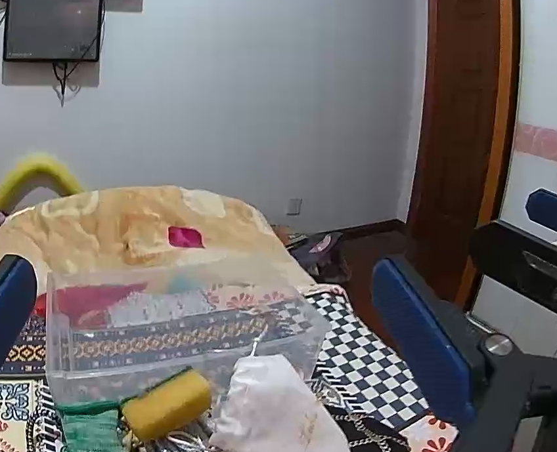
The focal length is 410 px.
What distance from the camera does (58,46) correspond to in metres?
1.26

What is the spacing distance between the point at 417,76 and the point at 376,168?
2.108 ft

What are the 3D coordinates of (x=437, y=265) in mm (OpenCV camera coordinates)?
(971, 271, 2328)

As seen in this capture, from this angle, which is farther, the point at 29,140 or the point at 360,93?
the point at 360,93

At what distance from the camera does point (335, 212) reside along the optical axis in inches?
93.37

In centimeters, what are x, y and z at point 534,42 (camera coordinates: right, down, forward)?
(94.6, -56.8, 111.7)

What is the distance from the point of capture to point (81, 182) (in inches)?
62.05

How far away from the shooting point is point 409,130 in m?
2.46

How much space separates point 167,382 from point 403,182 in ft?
8.26

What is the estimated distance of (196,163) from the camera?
1.82 m

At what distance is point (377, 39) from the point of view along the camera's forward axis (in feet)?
6.90

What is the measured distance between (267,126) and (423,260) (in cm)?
126.1

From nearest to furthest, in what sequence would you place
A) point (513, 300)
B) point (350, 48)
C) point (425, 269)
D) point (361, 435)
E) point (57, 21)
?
point (361, 435) < point (57, 21) < point (513, 300) < point (350, 48) < point (425, 269)

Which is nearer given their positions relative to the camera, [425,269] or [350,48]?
[350,48]

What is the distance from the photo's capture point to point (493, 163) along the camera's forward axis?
1.33 m

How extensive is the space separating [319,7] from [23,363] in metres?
2.02

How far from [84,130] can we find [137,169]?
0.975ft

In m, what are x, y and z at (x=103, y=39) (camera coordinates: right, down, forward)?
(-0.703, -0.750, 1.398)

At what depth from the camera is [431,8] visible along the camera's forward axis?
2.11 m

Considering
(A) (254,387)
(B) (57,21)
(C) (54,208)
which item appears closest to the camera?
(A) (254,387)

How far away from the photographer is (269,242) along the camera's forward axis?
1046mm

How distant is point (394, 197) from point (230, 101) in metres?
1.34
